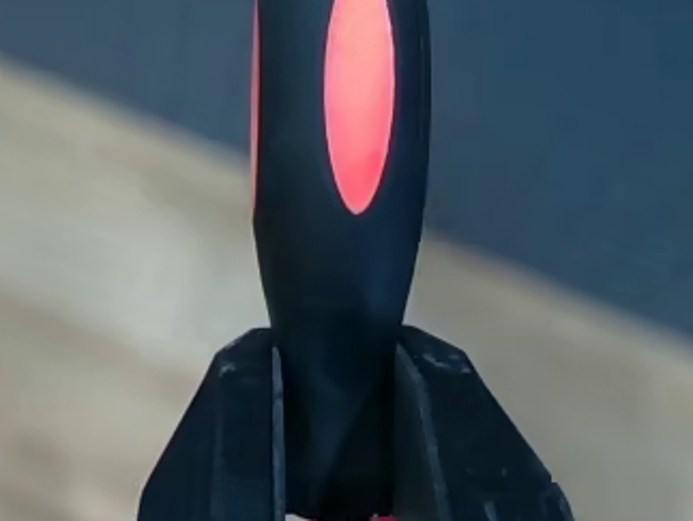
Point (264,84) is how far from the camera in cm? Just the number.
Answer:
11.7
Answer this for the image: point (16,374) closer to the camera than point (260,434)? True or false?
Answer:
false
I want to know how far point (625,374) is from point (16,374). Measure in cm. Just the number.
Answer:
23.9
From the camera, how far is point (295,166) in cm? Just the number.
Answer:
11.4
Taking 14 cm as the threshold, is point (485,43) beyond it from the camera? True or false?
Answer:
true
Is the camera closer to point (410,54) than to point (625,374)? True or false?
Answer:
true
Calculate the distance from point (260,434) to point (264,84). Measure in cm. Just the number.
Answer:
4.8
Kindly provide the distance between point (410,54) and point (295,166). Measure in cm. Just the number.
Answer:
2.1
